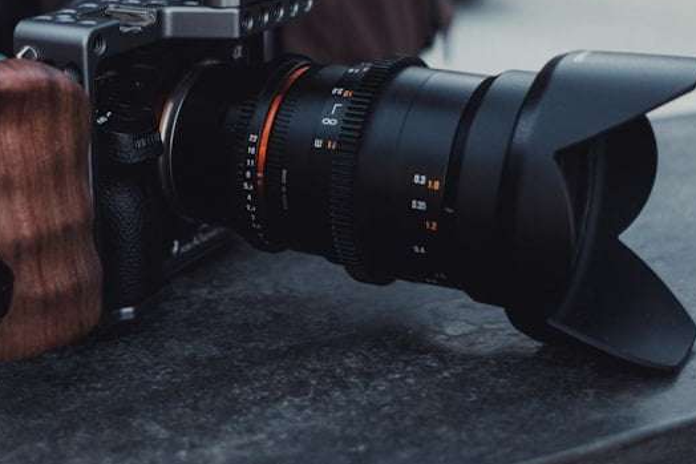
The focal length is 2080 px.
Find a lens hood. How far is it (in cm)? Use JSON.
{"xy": [583, 204], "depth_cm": 79.3}
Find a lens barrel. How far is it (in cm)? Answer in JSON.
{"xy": [446, 181], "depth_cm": 79.2}
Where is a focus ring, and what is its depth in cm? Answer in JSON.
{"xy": [349, 157], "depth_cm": 81.7}
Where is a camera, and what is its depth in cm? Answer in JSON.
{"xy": [257, 121], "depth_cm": 84.7}
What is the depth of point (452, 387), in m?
0.805
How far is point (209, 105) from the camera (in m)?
0.864
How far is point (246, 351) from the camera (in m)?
0.845
